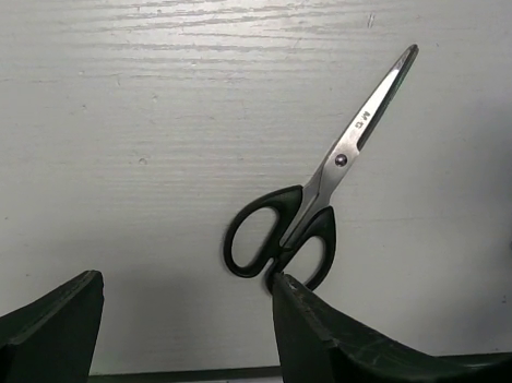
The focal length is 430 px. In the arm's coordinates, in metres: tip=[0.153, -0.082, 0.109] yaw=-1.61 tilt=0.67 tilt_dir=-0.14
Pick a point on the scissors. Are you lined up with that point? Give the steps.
Scissors: pixel (302, 210)
Going straight down, the gripper lands at: (180, 223)
Offset right in the picture ≈ 0.070 m
Offset up in the picture ≈ 0.009 m
Picture right, in the arm's axes = (cos(yaw), sin(yaw)) = (cos(-1.61), sin(-1.61)) = (-0.039, -0.999)
Picture up, in the arm's axes = (-sin(yaw), cos(yaw)) = (0.999, -0.039)
Move = offset right · picture right + offset up · picture up = 0.070 · (-0.039, -0.999) + 0.009 · (0.999, -0.039) = (0.006, -0.070) m
New position = tip + move = (0.153, -0.082) + (0.006, -0.070) = (0.159, -0.152) m
Length of the move = √(0.006² + (-0.070)²) = 0.070 m
Lined up (within 0.02 m)? 0.070 ≥ 0.02, so no
